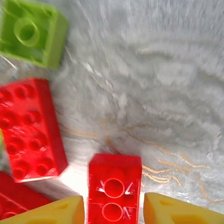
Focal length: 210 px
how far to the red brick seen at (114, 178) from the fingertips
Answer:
About 2.2 cm.
